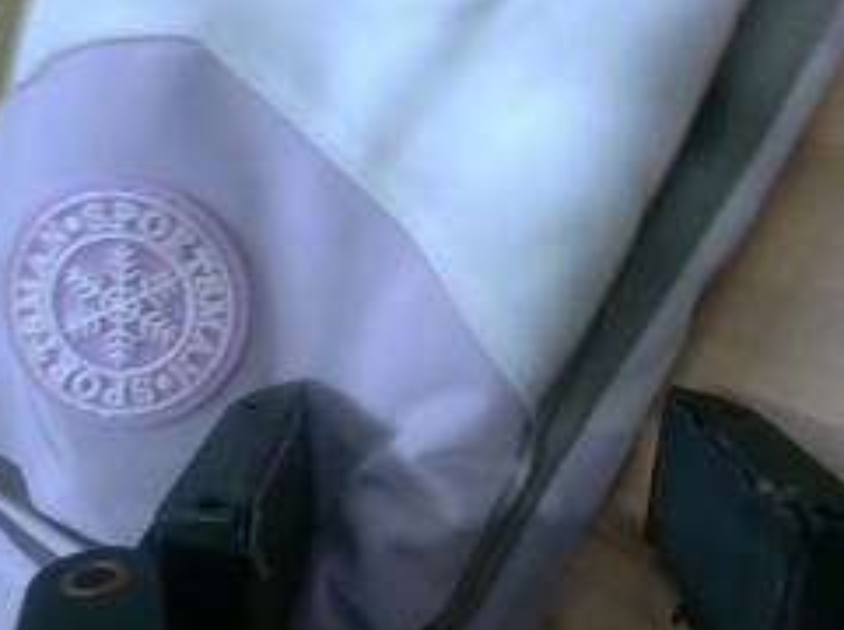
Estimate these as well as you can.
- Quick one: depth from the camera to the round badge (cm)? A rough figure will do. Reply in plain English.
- Roughly 10 cm.
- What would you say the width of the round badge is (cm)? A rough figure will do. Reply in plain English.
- roughly 3 cm
